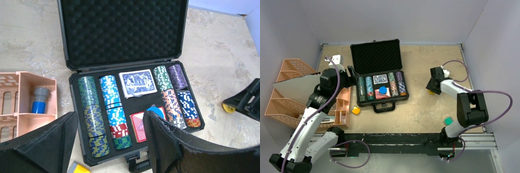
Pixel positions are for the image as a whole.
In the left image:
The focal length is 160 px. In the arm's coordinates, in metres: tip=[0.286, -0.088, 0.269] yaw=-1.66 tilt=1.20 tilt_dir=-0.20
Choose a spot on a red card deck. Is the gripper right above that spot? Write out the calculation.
Red card deck: at (139, 126)
Going straight down, the gripper lands at: (89, 131)
Gap right in the picture ≈ 0.114 m
Gap up in the picture ≈ 0.014 m
Picture right, in the arm's axes = (cos(yaw), sin(yaw)) = (cos(-1.66), sin(-1.66)) = (-0.089, -0.996)
Picture up, in the arm's axes = (-sin(yaw), cos(yaw)) = (0.996, -0.089)
Move = gap right × picture right + gap up × picture up = 0.114 × (-0.089, -0.996) + 0.014 × (0.996, -0.089) = (0.004, -0.115) m
Target = tip + move = (0.286, -0.088) + (0.004, -0.115) = (0.290, -0.203) m
Distance to move = √(0.004² + (-0.115)²) = 0.115 m
Lined up (within 0.02 m)? 0.115 ≥ 0.02, so no
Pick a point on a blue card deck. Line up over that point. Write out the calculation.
Blue card deck: at (137, 83)
Going straight down, the gripper lands at: (89, 131)
Gap right in the picture ≈ 0.112 m
Gap up in the picture ≈ 0.121 m
Picture right, in the arm's axes = (cos(yaw), sin(yaw)) = (cos(-1.66), sin(-1.66)) = (-0.089, -0.996)
Picture up, in the arm's axes = (-sin(yaw), cos(yaw)) = (0.996, -0.089)
Move = gap right × picture right + gap up × picture up = 0.112 × (-0.089, -0.996) + 0.121 × (0.996, -0.089) = (0.111, -0.122) m
Target = tip + move = (0.286, -0.088) + (0.111, -0.122) = (0.397, -0.210) m
Distance to move = √(0.111² + (-0.122)²) = 0.165 m
Lined up already (within 0.02 m)? 0.165 ≥ 0.02, so no
